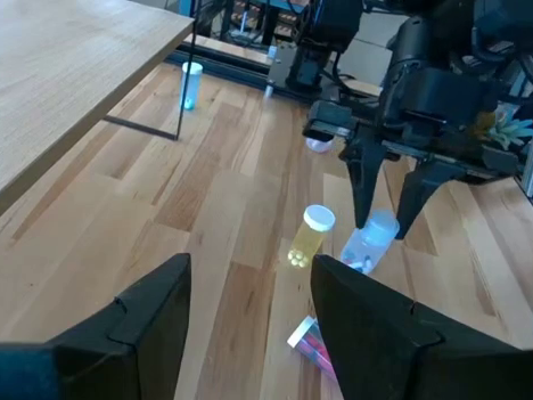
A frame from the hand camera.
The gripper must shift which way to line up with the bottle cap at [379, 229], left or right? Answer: right
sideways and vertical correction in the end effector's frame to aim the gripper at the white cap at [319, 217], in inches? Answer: right: 2.8 in, down: 2.4 in
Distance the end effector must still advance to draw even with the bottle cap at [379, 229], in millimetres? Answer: 200 mm
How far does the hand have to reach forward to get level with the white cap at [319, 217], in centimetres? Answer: 20.3 cm
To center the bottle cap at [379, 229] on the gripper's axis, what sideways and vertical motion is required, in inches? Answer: right: 4.9 in, down: 2.8 in
